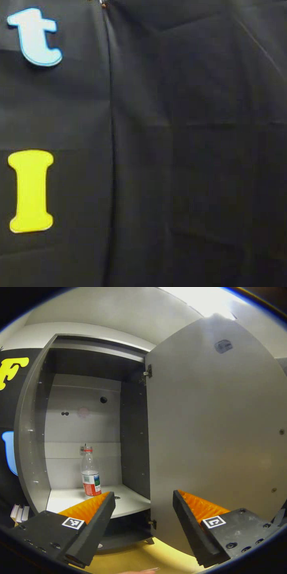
Q1. depth from camera for point (184,200)
A) 48.5cm B) 106.4cm C) 10.1cm D) 22.1cm
A1. B) 106.4cm

Q2. Tell me the distance from the camera to point (209,94).
A) 100.7cm B) 144.3cm
A2. A) 100.7cm

Q3. Is it more than 160cm from the camera to point (26,112)?
A) No B) Yes
A3. A) No

Q4. Point (197,285) — depth?
A) 97.7cm B) 47.1cm C) 10.9cm D) 22.7cm
A4. A) 97.7cm

Q5. Tell me if point (35,36) is nearer to the camera than 150cm.
A) Yes B) No
A5. A) Yes

Q6. Work out how far point (184,72) is from the camera's viewpoint.
A) 54.3cm B) 107.5cm C) 27.4cm
A6. B) 107.5cm

Q7. Tell me how far into the scene point (46,264) sits, measured from the camera.
A) 59.9cm B) 105.1cm C) 184.6cm
A7. B) 105.1cm

